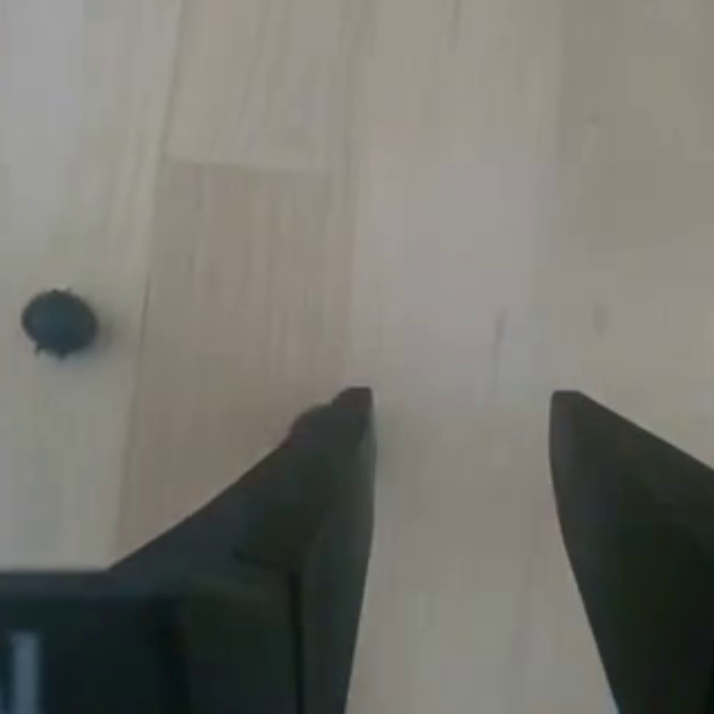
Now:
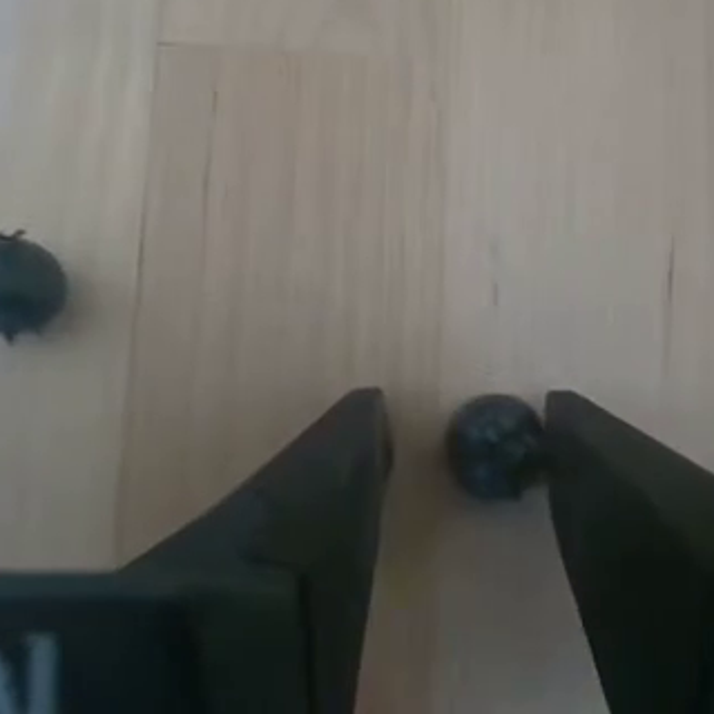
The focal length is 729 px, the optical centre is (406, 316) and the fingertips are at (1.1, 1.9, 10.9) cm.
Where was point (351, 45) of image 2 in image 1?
[293, 163]
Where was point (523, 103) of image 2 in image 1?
[406, 216]
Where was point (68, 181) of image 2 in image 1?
[99, 256]
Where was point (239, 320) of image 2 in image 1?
[209, 354]
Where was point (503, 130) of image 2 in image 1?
[392, 233]
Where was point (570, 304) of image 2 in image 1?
[428, 352]
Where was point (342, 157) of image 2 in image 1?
[282, 247]
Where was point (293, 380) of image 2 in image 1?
[245, 396]
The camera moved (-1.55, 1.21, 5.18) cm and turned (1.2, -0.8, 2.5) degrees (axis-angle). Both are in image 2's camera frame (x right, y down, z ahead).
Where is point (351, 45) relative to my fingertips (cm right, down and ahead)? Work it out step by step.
Same point in image 1: (293, 163)
Lens distortion: small
Without the rotation = (293, 163) rotated by (-1.2, 0.8, -2.5) degrees = (298, 184)
Parallax in y = 184 - 45 = 139 px
Pixels from centre = 184 - 316 = -132 px
Depth = (focal length * move down - pixels from centre * move ahead) / parallax = (729 * 1.21 - (-132) * 5.18) / 139 = (882.09 - (-683.76)) / 139 = 1565.85 / 139 = 11.3 cm
Right of the camera = (x - centre x) * depth / focal length = (351 - 406) * 11.3 / 729 = -0.9 cm
Down from the camera = (y - centre y) * depth / focal length = (45 - 316) * 11.3 / 729 = -4.2 cm
Offset = (right, down, depth) - fingertips = (-0.9, -4.2, 11.3) - (1.1, 1.9, 10.9) = (-2.0, -6.1, 0.4) cm
Between the fingers? no
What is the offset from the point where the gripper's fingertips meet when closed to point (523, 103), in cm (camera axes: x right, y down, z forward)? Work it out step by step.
Same point in image 1: (406, 216)
Lens distortion: small
Without the rotation = (406, 216) rotated by (-1.2, 0.8, -2.5) degrees = (412, 231)
Parallax in y = 231 - 103 = 128 px
Pixels from centre = 231 - 316 = -85 px
Depth = (focal length * move down - pixels from centre * move ahead) / parallax = (729 * 1.21 - (-85) * 5.18) / 128 = (882.09 - (-440.3)) / 128 = 1322.39 / 128 = 10.3 cm
Right of the camera = (x - centre x) * depth / focal length = (523 - 406) * 10.3 / 729 = 1.7 cm
Down from the camera = (y - centre y) * depth / focal length = (103 - 316) * 10.3 / 729 = -3.0 cm
Offset = (right, down, depth) - fingertips = (1.7, -3.0, 10.3) - (1.1, 1.9, 10.9) = (0.6, -4.9, -0.6) cm
Between the fingers? no
